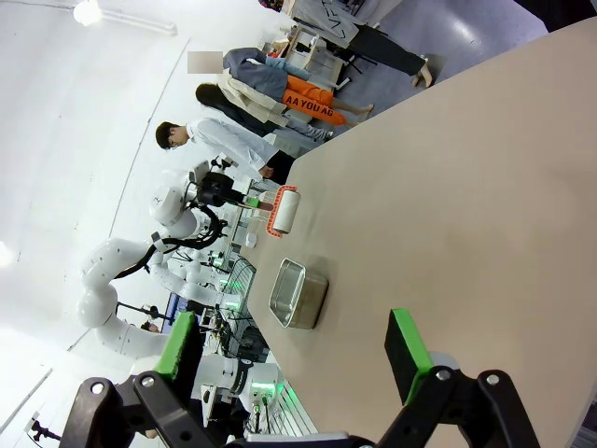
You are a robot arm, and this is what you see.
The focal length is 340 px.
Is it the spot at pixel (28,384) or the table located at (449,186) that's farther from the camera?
The spot at pixel (28,384) is deeper.
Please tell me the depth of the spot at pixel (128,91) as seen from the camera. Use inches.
About 144.5 inches from the camera.
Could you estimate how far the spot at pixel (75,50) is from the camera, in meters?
Depth: 3.315 meters.
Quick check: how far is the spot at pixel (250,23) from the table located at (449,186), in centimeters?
Roughly 441.2 centimeters.
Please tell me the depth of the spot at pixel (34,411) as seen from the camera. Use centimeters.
I'd say 218.0 centimeters.
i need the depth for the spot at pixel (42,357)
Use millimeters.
Estimated at 3109 millimeters.
